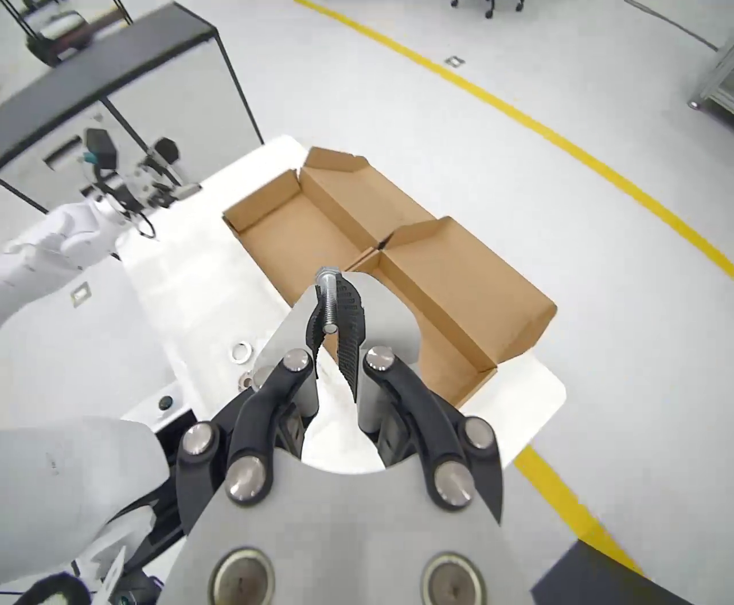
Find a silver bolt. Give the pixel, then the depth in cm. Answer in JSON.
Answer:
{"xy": [328, 298], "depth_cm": 12.5}

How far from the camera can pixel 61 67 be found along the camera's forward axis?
2.285 feet

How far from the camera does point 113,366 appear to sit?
1.420m

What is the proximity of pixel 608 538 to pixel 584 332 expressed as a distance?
82.7 centimetres

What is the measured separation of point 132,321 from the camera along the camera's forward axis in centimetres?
148.9

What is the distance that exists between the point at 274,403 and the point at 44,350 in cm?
232.4

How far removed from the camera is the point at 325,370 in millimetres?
558

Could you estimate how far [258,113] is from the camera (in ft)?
6.579

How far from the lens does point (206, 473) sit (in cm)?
6.4

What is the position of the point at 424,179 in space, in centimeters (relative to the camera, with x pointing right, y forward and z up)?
(43.8, 161.7, 69.9)

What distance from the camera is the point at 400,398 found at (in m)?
0.077

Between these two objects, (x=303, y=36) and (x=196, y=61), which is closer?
(x=196, y=61)

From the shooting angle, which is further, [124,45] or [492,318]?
[124,45]

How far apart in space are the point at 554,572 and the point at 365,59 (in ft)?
10.583

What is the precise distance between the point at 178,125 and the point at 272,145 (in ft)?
0.980

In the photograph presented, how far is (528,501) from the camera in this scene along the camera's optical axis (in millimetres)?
1036

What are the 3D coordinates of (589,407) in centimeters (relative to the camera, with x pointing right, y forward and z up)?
(102.6, 110.3, -47.8)

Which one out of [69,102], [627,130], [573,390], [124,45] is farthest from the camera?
[627,130]
